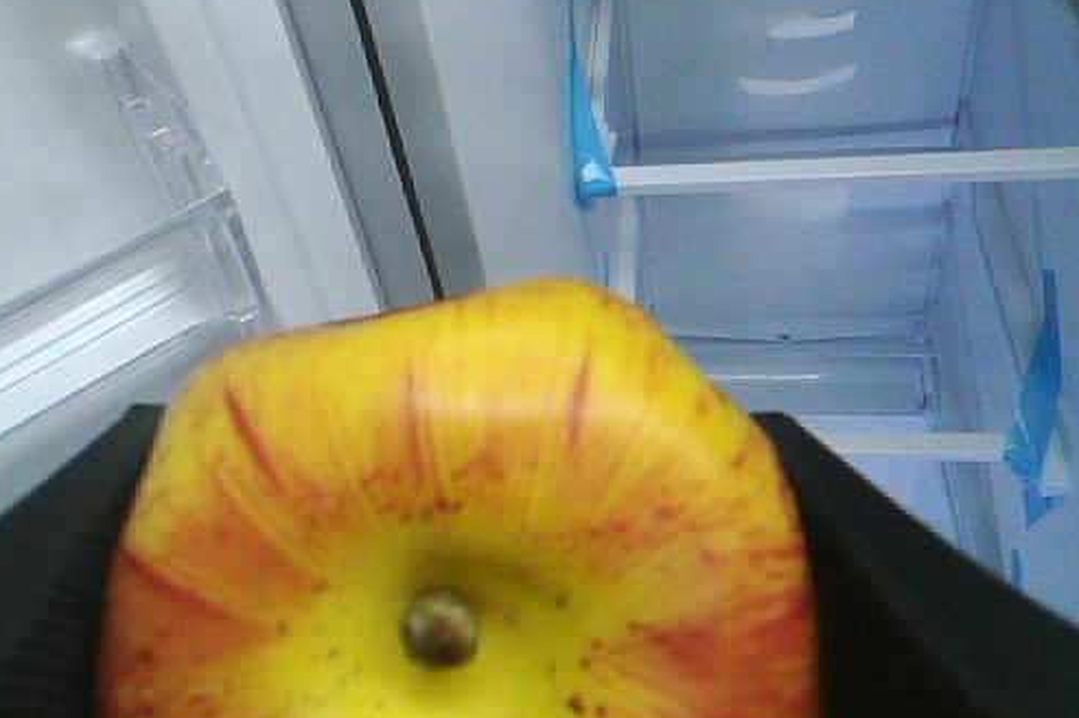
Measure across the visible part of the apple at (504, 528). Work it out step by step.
Actual size ≈ 5.4 cm
Endpoints: (125, 528), (799, 528)
Size in the image = 799 - 125 = 674 px
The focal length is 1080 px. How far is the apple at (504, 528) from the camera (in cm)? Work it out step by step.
Depth = focal length * actual size / size in the image = 1080 * 5.4 / 674 = 8.7 cm
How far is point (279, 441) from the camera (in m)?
0.084
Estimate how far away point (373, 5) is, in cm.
36.3
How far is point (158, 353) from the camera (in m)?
0.332
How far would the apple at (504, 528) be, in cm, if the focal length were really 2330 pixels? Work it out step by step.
Depth = focal length * actual size / size in the image = 2330 * 5.4 / 674 = 18.7 cm
